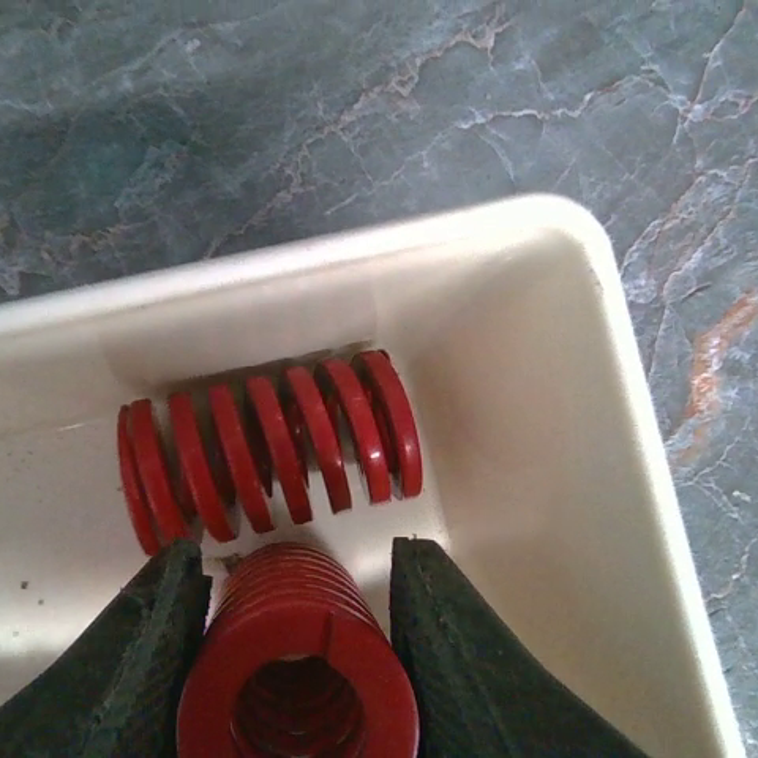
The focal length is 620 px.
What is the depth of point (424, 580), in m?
0.08
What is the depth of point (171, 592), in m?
0.07
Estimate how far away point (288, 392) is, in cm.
11.6
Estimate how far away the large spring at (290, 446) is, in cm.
10.9
